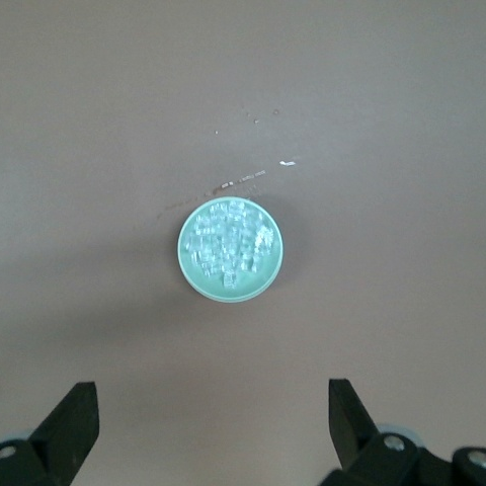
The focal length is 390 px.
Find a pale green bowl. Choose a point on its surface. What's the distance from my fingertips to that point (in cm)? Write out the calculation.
Where the fingertips would meet: pixel (213, 387), depth ≈ 16.4 cm
Pale green bowl: pixel (251, 284), depth ≈ 52.1 cm
Ahead = object depth − fingertip depth = 52.1 − 16.4 = 35.7 cm
Right of the fingertips ≈ 2.7 cm
Down from the fingertips ≈ -0.8 cm
Distance = √(ahead² + right² + down²) = √(35.7² + 2.7² + (-0.8)²) = 35.8 cm
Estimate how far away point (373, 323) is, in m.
0.571
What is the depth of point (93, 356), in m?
0.570
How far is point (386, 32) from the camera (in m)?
0.512
